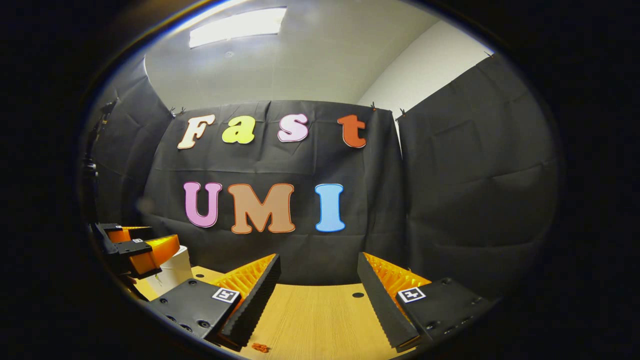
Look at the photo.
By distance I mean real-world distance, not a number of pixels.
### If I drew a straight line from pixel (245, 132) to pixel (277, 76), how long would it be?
1.565 m

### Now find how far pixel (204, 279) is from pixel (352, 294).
0.821 m

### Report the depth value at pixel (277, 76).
1.676 m

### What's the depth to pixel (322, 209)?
0.879 m

